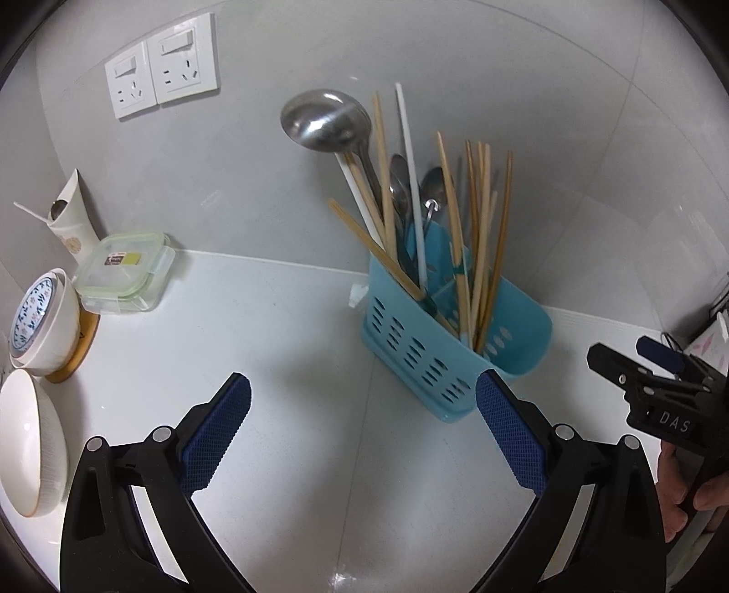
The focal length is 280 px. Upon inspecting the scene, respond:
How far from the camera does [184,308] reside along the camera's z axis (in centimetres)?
32.9

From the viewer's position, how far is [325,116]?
0.15 meters

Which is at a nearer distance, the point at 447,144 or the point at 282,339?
the point at 447,144

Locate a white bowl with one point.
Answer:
[28,443]

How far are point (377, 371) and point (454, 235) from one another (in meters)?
0.17

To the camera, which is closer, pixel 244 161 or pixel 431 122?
pixel 431 122

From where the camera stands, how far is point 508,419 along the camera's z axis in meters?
0.08

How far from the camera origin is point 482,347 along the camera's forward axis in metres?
0.23

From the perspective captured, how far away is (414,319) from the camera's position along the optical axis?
0.21 meters

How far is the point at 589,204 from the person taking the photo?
22.2 centimetres

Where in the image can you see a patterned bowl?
[39,318]

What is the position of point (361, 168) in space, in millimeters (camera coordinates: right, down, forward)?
(0, -93, 183)

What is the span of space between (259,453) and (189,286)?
25.3 centimetres

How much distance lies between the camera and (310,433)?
0.26 m

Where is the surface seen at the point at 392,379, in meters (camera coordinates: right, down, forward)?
(0.033, 0.086, 0.296)

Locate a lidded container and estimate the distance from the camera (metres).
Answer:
(123, 274), 0.280 metres

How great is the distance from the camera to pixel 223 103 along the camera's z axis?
7.97 inches

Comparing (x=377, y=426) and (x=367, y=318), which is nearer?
(x=377, y=426)

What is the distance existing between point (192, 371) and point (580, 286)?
0.53 meters

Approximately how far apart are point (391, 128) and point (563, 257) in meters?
0.26
